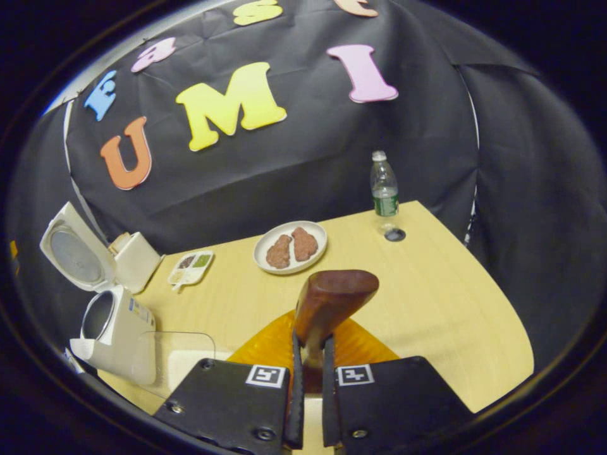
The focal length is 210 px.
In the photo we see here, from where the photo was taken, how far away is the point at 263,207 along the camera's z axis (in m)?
0.72

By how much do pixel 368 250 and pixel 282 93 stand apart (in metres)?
0.62

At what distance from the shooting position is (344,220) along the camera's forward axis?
1.954 feet

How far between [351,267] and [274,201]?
40.4 centimetres

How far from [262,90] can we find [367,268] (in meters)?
0.70

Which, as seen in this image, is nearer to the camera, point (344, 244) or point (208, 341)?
point (208, 341)

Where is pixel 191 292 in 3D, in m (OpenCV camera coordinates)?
(-0.314, 0.203, 0.482)

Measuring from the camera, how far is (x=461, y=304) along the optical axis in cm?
24.9

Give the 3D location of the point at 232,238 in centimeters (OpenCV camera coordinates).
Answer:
(-28.0, 4.8, 76.8)

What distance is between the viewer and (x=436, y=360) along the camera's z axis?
0.18 m

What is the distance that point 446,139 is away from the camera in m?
0.56

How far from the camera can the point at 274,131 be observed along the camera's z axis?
599mm

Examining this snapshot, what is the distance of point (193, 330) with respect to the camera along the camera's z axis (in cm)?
35.7

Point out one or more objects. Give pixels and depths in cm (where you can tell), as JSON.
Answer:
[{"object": "worktop", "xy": [447, 316], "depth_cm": 24.3}, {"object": "plastic bottle", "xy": [385, 193], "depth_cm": 43.0}, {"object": "rice cooker", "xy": [112, 322]}, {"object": "wooden spoon", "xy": [325, 308]}, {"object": "clear container", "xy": [176, 357]}, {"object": "plate", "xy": [290, 248], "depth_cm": 54.3}]

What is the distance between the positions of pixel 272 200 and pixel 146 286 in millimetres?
615

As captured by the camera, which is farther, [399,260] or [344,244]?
[344,244]

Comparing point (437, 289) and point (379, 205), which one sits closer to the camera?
point (437, 289)

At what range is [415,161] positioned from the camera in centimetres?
62.7
